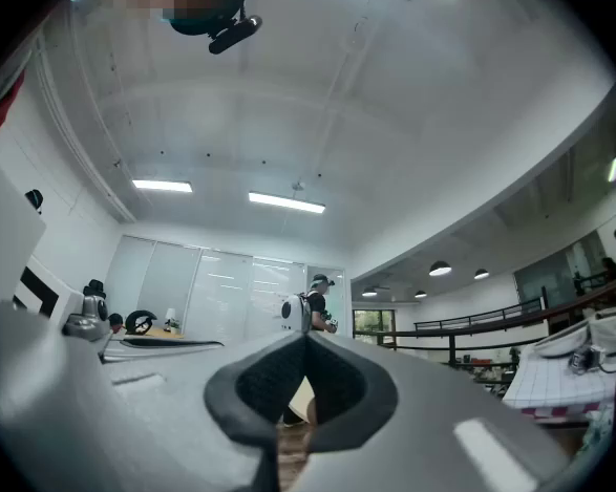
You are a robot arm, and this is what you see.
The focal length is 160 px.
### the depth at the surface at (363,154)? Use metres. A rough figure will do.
about 2.54 m

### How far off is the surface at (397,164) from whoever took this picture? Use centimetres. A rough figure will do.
about 256 cm

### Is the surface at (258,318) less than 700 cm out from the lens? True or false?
true

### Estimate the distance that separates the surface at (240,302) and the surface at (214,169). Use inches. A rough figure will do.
about 105 in

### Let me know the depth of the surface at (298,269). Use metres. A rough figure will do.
about 3.41 m

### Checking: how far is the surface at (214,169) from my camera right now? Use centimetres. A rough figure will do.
about 273 cm

